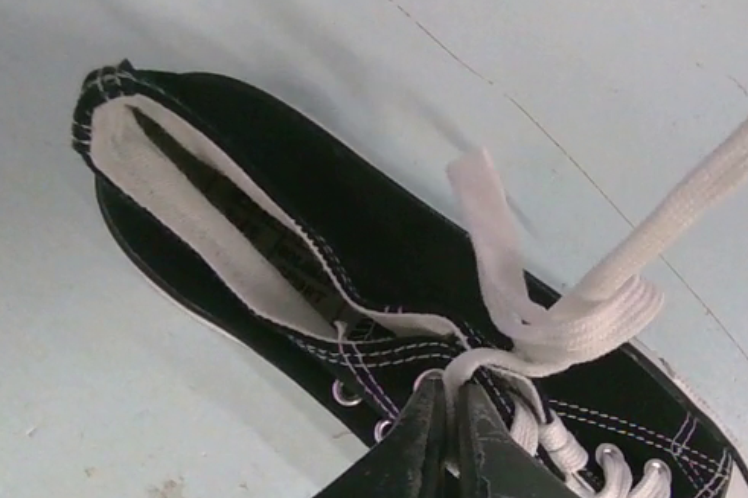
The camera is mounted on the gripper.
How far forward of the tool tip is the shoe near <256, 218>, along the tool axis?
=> 0.04 m
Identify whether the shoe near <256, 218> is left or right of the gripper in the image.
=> left
